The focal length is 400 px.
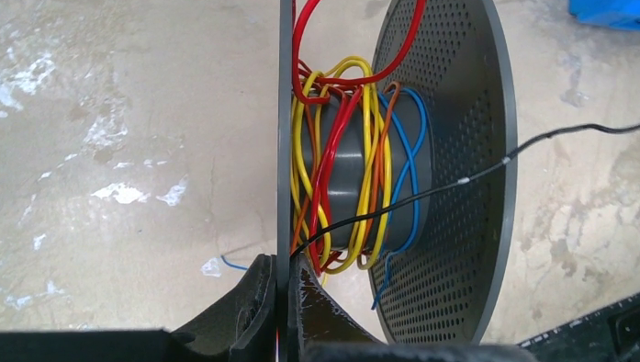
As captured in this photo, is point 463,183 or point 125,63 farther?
point 125,63

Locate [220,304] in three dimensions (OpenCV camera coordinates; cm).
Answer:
(-2.4, 3.0, 9.3)

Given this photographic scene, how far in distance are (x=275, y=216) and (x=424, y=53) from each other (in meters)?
0.210

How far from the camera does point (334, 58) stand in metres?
0.361

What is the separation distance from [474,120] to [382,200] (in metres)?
0.047

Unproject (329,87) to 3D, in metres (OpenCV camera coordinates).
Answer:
(0.004, -0.039, 0.167)

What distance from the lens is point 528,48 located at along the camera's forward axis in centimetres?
42.2

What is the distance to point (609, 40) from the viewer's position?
453 millimetres

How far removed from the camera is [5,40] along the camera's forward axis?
0.285 metres

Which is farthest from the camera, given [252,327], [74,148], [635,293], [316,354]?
[635,293]

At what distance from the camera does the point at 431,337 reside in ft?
0.507

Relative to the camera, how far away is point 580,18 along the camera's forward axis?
416 millimetres

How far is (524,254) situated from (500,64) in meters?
0.363

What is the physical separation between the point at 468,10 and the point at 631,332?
1.633 ft

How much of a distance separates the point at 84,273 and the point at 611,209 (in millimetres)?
549

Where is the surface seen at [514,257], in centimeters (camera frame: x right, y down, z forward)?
(20.8, 8.2, 42.5)

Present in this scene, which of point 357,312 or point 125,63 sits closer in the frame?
point 125,63

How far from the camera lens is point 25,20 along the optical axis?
28.9 centimetres

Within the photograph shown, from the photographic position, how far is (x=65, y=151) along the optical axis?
29.8cm

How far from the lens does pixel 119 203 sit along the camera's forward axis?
1.018 ft

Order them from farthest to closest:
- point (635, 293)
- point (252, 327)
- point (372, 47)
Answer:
point (635, 293) → point (372, 47) → point (252, 327)

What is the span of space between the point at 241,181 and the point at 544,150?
32.6 cm

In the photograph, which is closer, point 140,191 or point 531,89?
point 140,191
